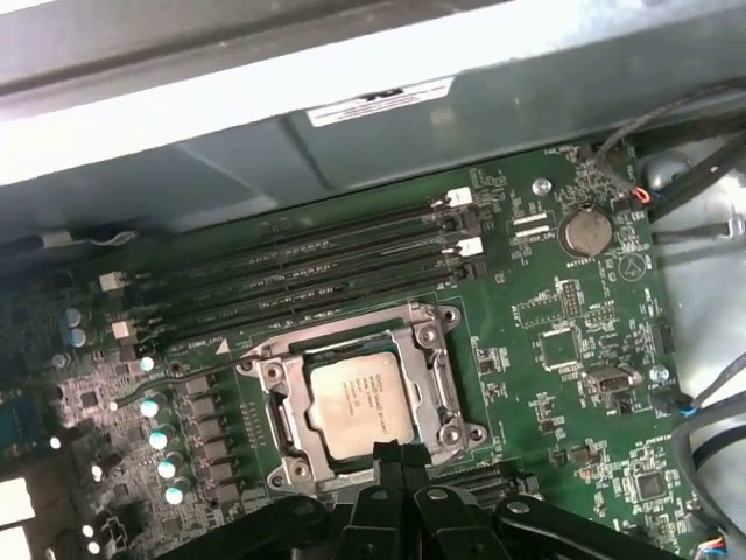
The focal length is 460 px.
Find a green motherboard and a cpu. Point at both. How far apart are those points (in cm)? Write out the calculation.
Green motherboard: pixel (560, 351), depth ≈ 21.3 cm
Cpu: pixel (352, 403), depth ≈ 20.5 cm
Difference in the image plane ≈ 9.8 cm
Depth difference = 21.3 − 20.5 = 0.8 cm
Distance = √(difference in the image plane² + depth difference²) = √(9.8² + 0.8²) = 9.8 cm
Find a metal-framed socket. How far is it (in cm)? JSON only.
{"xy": [434, 371], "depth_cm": 20.7}
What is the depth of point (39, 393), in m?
0.21
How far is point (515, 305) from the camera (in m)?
0.21
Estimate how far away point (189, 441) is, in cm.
21.5
